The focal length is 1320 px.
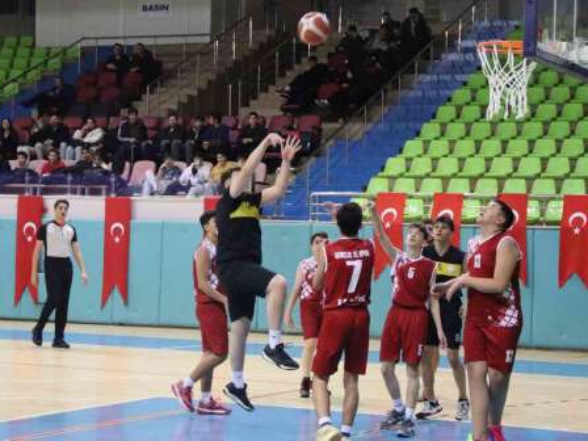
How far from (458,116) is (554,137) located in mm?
2869

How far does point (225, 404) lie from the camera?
1324 cm

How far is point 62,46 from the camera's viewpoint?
3437cm

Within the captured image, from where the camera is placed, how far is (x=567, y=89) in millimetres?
24955

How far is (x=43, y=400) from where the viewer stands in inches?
518

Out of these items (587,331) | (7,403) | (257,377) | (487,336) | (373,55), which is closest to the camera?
(487,336)

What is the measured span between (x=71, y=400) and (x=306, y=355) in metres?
2.44

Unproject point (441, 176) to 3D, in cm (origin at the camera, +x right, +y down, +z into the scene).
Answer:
(251, -75, 2241)

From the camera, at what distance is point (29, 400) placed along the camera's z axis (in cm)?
1313

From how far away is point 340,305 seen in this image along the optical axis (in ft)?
34.5

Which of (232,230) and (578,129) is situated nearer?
(232,230)

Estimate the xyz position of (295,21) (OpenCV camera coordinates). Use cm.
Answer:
(5, -496, 3298)

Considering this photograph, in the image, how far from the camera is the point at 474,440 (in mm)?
9871

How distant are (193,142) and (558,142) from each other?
22.9 ft

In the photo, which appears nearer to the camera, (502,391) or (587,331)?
(502,391)

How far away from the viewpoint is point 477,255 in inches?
401

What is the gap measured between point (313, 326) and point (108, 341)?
710cm

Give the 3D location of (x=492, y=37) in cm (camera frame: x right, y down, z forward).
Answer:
(413, -380, 2735)

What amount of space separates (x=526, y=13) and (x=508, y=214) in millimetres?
4375

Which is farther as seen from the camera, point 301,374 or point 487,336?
point 301,374

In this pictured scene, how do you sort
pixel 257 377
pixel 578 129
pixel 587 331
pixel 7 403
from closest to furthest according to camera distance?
pixel 7 403, pixel 257 377, pixel 587 331, pixel 578 129

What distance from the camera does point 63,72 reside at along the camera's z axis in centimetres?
3268

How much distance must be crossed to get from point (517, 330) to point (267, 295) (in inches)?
93.7
